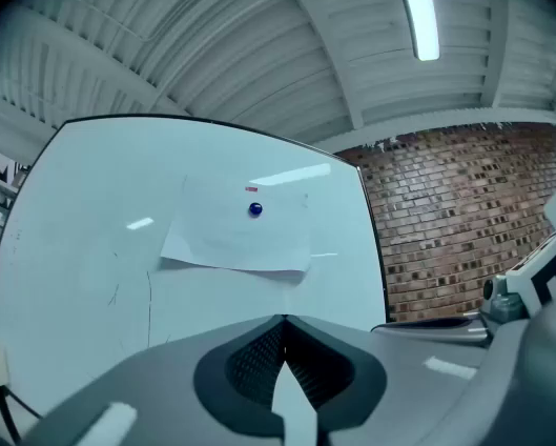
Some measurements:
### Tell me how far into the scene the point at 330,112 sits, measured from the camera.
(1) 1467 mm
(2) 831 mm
1

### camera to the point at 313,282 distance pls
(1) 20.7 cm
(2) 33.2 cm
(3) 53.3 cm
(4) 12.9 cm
2

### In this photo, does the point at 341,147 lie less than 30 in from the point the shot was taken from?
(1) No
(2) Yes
1

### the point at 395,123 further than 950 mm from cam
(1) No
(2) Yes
2

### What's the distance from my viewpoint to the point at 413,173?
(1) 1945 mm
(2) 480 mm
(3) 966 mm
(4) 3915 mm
3

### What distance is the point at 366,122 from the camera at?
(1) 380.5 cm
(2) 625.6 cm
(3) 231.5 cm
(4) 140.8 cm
4

